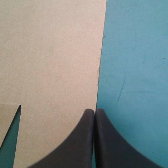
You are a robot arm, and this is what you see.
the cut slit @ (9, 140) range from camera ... 237 millimeters
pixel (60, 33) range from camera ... 248 millimeters
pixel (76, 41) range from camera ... 245 millimeters
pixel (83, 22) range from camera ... 248 millimeters
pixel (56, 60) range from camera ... 244 millimeters
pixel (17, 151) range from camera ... 233 millimeters
